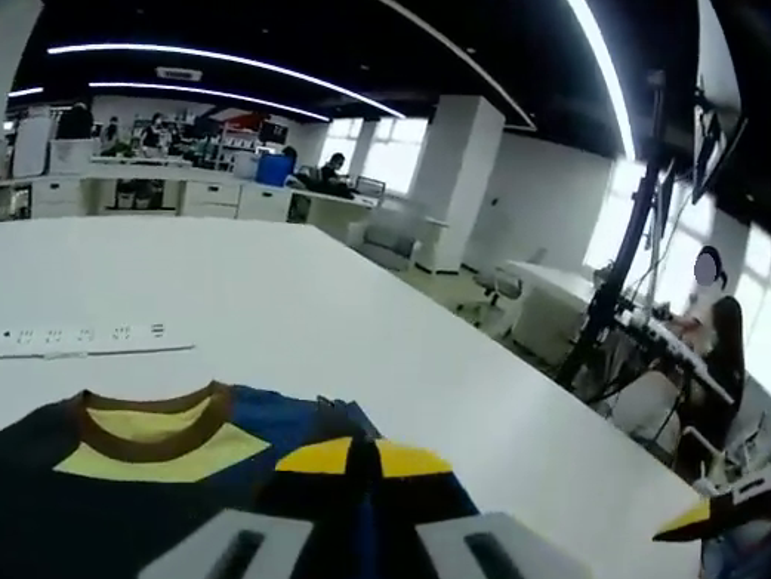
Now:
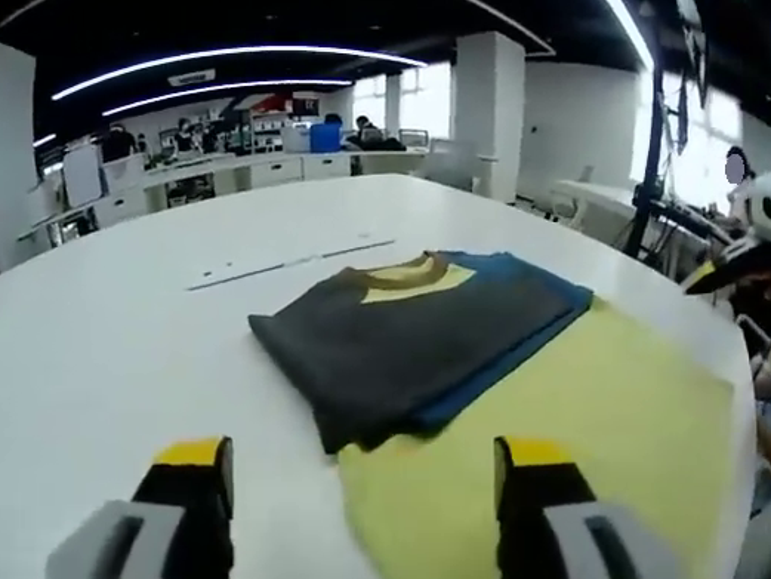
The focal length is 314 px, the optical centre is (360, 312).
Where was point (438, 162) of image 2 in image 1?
[384, 217]
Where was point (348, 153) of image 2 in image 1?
[292, 190]
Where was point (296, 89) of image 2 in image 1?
[275, 113]
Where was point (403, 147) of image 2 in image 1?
[351, 195]
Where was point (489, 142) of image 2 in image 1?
[443, 207]
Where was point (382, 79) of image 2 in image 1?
[359, 122]
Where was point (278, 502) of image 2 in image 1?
out of view
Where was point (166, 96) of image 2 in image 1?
[150, 85]
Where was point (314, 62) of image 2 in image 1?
[297, 90]
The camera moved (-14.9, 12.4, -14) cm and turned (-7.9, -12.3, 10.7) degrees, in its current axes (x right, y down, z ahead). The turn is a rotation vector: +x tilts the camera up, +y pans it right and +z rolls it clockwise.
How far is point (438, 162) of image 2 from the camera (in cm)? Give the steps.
Same point in image 1: (384, 217)
Lens distortion: too large to triangulate
Estimated depth ≈ 255.9 cm
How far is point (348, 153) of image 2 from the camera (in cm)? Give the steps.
Same point in image 1: (292, 190)
Lens distortion: too large to triangulate
Estimated depth ≈ 224.7 cm
